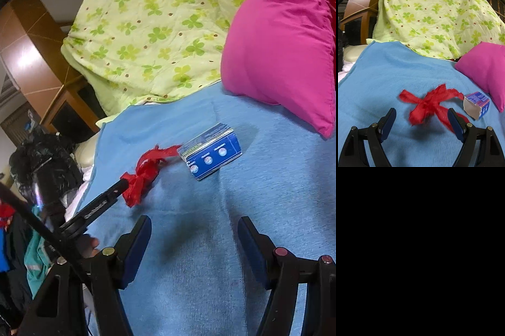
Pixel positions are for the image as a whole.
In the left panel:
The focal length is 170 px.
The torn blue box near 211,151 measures 8.6 centimeters across.
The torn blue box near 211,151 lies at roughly 24.2 centimeters from the camera.
